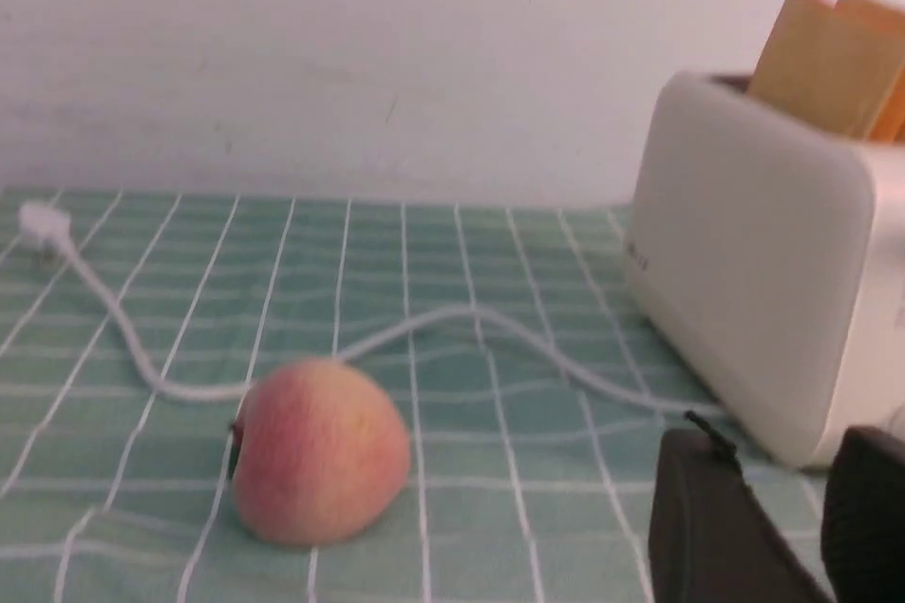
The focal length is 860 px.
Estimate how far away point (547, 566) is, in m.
0.355
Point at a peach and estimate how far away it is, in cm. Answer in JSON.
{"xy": [321, 452], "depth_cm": 33.6}
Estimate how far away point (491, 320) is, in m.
0.549
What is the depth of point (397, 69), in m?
0.737
